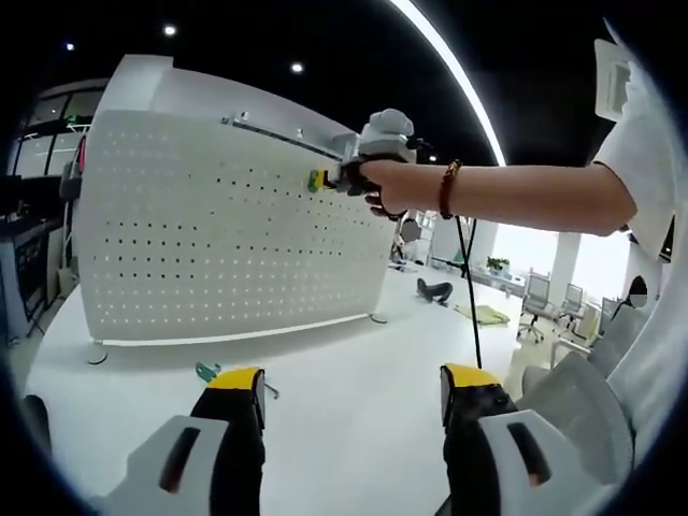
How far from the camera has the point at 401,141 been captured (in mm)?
266

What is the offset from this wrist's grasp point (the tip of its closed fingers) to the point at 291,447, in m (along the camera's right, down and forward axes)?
(-0.063, 0.162, 0.067)

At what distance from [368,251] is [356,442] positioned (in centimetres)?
44.0

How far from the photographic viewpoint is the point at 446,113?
264.4cm

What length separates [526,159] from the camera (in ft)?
9.417

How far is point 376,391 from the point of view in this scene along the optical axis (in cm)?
32.9

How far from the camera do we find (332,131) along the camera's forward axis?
309.6cm

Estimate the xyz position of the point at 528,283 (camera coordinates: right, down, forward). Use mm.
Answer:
(2987, 335, 2915)

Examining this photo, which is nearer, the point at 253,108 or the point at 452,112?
the point at 253,108

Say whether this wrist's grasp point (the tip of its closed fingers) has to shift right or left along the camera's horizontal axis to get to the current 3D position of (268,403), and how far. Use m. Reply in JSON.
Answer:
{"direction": "left", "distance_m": 0.108}

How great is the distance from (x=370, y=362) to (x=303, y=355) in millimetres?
130

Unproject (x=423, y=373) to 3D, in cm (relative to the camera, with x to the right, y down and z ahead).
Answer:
(14.7, 22.0, 39.8)

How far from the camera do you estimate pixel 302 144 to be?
2299 millimetres

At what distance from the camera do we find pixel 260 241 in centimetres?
37.4

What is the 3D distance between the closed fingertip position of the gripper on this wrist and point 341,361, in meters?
0.309

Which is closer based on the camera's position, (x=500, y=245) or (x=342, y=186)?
(x=342, y=186)

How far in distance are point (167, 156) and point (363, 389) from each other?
1.554 ft

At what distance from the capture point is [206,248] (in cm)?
31.0

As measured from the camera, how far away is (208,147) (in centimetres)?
26.2

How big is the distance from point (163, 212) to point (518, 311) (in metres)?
1.537

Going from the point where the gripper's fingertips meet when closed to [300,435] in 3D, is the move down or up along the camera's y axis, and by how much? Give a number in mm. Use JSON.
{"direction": "down", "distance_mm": 159}

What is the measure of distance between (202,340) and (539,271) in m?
6.000

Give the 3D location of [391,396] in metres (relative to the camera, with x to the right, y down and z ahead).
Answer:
(0.070, 0.217, 0.322)

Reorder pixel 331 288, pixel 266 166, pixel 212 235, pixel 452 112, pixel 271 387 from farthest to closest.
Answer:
pixel 452 112 > pixel 331 288 > pixel 266 166 > pixel 212 235 > pixel 271 387

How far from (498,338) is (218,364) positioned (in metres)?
0.790

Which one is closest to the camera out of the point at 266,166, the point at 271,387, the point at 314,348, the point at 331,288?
the point at 271,387

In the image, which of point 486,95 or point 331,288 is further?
point 486,95
